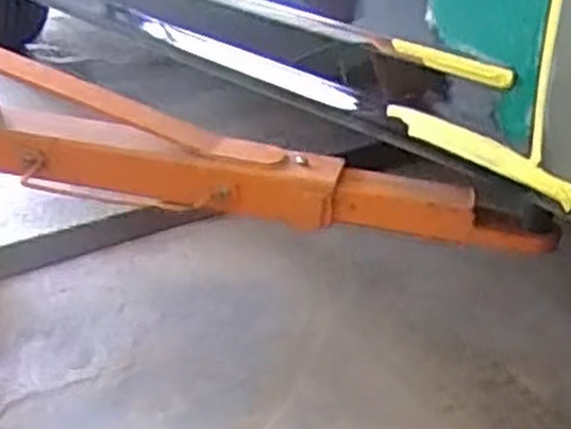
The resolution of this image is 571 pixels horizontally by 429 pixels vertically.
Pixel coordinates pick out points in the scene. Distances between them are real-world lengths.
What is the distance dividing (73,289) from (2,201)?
200 mm

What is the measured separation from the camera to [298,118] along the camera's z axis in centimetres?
162.4

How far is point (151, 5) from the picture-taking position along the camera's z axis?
4.139ft

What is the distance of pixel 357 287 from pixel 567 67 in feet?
2.177

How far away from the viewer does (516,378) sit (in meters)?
1.240

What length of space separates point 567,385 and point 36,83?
34.36 inches

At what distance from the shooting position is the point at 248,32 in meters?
1.220

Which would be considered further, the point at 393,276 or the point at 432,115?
the point at 393,276

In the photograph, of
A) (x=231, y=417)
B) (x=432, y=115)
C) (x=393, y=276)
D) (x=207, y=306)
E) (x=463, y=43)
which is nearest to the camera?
(x=463, y=43)

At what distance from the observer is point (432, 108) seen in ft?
3.320

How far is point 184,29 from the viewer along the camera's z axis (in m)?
1.264

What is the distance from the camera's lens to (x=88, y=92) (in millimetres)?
1073

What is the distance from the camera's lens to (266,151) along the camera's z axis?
1105 millimetres

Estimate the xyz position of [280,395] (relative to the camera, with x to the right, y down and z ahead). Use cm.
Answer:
(-0.8, 26.1, 118.8)

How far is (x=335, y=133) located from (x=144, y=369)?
2.009 ft

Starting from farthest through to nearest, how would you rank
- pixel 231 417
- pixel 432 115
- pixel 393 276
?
pixel 393 276 → pixel 231 417 → pixel 432 115

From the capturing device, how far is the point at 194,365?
3.980 ft

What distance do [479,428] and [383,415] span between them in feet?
0.436

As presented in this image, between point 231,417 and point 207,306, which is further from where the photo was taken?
point 207,306

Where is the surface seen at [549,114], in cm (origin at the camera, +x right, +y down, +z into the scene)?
(27.0, -10.2, 87.4)

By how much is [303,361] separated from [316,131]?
520 mm

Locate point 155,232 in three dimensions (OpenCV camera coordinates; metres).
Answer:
(-0.221, 0.031, 1.410)

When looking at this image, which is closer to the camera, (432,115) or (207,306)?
(432,115)
